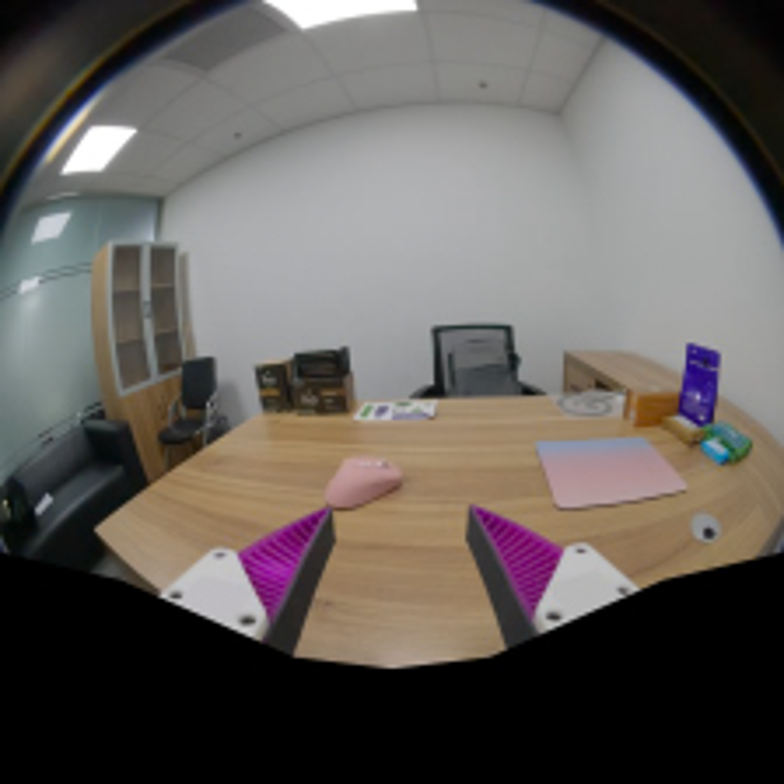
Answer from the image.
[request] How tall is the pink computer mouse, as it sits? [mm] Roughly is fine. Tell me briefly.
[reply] Its top is 39 millimetres up.
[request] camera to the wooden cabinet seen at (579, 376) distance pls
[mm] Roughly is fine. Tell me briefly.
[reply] The camera is 1243 millimetres from the wooden cabinet seen at (579, 376).
